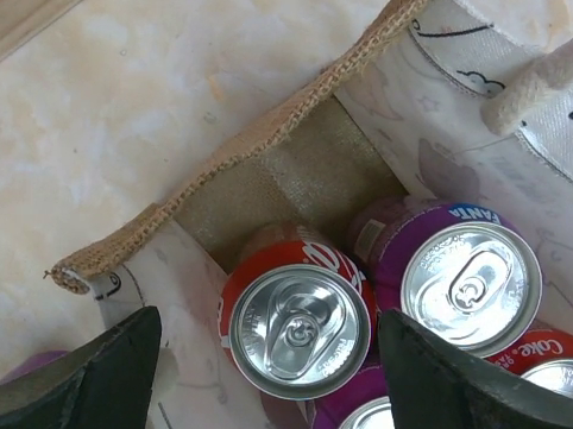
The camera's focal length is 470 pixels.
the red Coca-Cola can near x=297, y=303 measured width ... 6.0 centimeters
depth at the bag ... 15.3 centimeters
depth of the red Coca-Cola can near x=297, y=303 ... 17.5 centimeters
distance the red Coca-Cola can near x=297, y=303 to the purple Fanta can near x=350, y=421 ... 5.3 centimeters
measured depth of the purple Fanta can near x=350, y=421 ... 18.5 centimeters
